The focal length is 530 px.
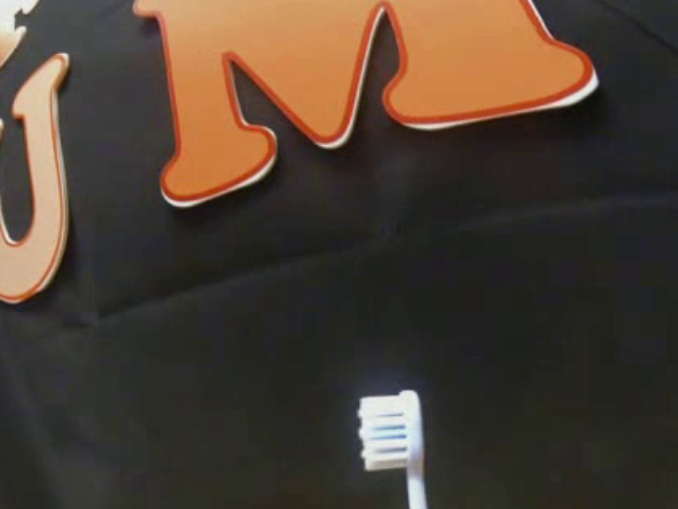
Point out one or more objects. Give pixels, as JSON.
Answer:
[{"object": "white toothbrush", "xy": [407, 491]}]

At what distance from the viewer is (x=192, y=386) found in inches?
18.61

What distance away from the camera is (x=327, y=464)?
1.371ft

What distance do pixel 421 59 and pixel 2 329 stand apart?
0.599 m

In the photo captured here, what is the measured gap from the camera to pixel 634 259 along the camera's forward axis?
32.0 centimetres

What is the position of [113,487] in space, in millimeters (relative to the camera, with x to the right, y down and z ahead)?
(-284, 292, 525)

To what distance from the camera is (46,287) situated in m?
0.552

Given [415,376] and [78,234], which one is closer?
[415,376]

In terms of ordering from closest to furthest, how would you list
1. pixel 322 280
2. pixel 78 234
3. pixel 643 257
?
pixel 643 257, pixel 322 280, pixel 78 234

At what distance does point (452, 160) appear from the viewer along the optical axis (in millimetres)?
371

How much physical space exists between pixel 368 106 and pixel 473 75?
0.084 meters

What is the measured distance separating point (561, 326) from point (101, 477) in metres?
0.541

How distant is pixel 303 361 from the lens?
0.423m

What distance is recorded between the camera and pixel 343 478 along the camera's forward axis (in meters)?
0.412

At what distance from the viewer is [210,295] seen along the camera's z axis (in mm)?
457

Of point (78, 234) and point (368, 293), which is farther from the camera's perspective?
point (78, 234)

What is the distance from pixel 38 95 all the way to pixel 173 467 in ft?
1.804

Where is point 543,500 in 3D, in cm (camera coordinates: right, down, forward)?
(16.2, 21.5, 34.3)
